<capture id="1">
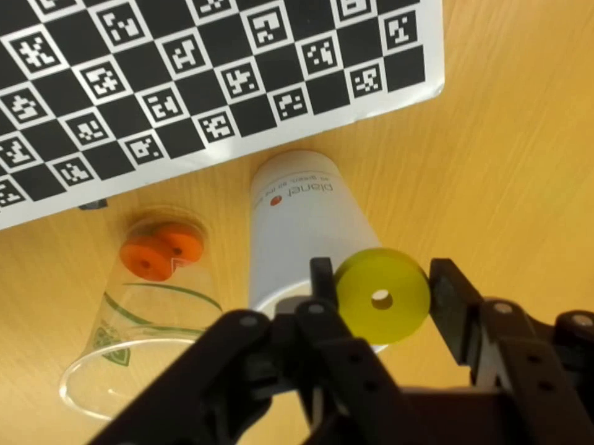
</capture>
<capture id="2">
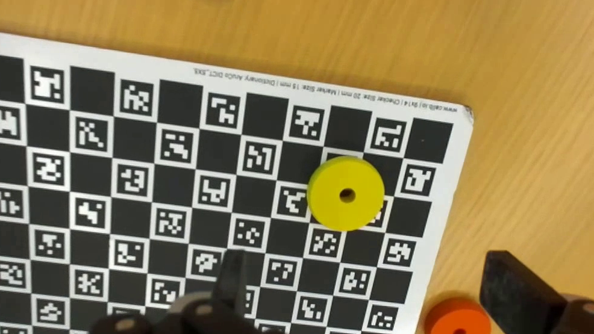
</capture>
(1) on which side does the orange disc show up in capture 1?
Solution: left
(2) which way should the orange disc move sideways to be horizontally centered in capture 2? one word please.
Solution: left
